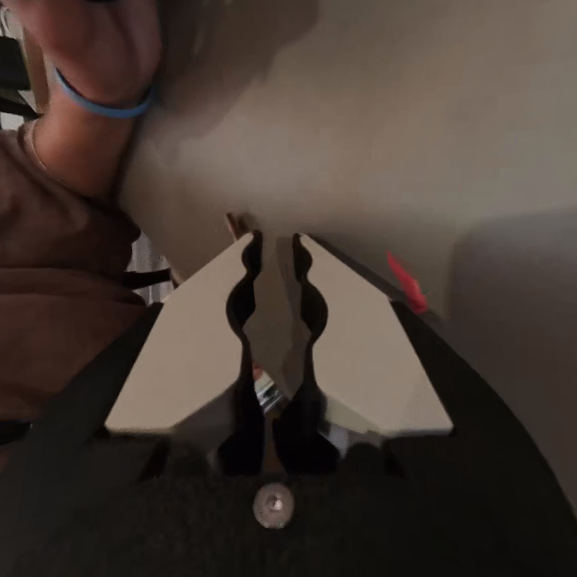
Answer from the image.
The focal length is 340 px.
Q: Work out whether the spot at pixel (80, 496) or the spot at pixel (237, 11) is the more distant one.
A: the spot at pixel (237, 11)
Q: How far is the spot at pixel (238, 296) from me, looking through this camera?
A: 10.0 cm
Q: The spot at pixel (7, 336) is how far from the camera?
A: 25.5 cm
